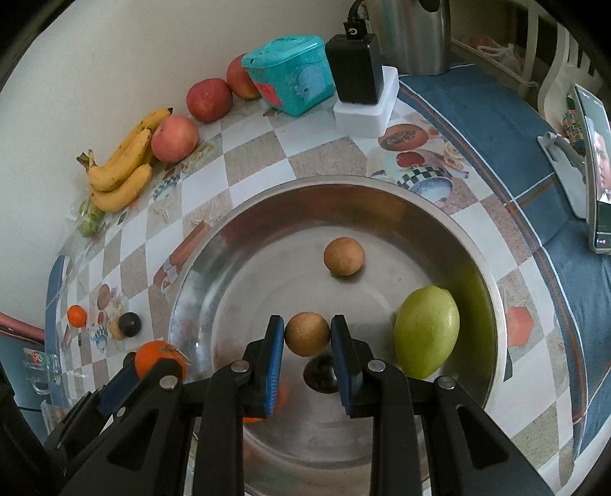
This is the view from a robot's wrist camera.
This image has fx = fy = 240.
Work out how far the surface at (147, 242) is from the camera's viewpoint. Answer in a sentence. From the look of it, the surface at (147, 242) is 0.248 m from the camera.
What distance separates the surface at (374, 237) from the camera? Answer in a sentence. The surface at (374, 237) has a depth from the camera of 0.164 m.
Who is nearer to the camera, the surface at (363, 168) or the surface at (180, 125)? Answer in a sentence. Depth-wise, of the surface at (363, 168) and the surface at (180, 125), the nearer is the surface at (363, 168).
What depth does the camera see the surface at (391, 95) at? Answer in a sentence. In camera coordinates, the surface at (391, 95) has a depth of 0.191 m.
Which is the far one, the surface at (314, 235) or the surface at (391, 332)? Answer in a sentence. Of the surface at (314, 235) and the surface at (391, 332), the one farther from the camera is the surface at (314, 235).
